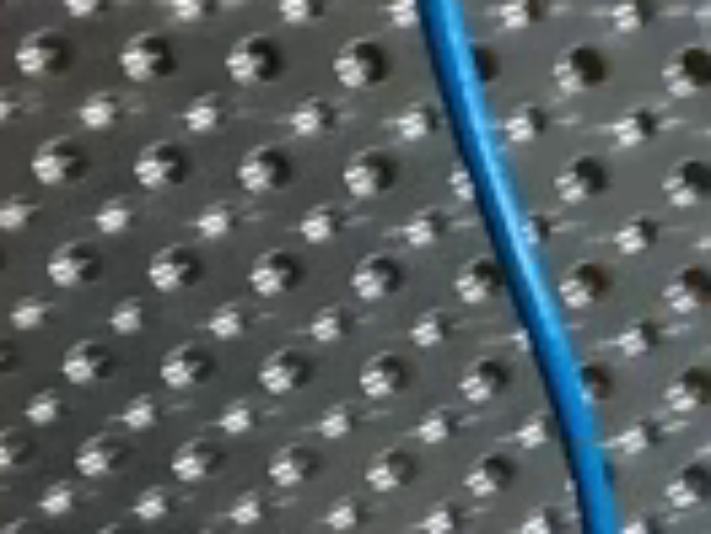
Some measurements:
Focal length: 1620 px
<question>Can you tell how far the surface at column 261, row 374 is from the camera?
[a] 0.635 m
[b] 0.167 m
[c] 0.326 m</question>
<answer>c</answer>
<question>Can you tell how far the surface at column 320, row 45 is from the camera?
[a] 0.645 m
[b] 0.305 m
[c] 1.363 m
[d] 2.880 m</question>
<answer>b</answer>
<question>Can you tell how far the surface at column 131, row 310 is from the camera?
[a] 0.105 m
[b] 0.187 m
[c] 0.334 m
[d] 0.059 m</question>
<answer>c</answer>
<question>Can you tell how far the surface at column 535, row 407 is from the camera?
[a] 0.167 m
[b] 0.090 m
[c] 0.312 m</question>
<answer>c</answer>
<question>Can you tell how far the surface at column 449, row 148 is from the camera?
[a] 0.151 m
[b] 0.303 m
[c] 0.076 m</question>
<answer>b</answer>
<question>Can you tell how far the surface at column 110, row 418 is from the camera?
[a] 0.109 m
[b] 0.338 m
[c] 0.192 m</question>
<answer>b</answer>
